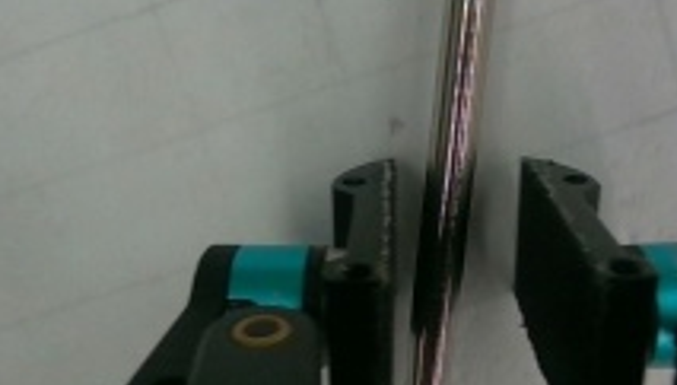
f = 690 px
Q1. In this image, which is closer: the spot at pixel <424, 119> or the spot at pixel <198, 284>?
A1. the spot at pixel <198, 284>

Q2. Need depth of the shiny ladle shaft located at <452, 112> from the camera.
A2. 0.097 meters

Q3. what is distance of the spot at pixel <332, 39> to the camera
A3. 0.098 meters

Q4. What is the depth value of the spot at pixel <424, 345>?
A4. 0.100 meters

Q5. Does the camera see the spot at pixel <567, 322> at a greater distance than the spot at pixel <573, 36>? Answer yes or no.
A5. no

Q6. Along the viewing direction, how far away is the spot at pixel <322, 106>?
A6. 0.100 meters

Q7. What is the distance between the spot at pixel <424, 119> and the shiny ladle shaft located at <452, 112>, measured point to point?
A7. 0.004 meters

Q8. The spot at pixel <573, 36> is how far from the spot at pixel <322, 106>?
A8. 0.037 meters

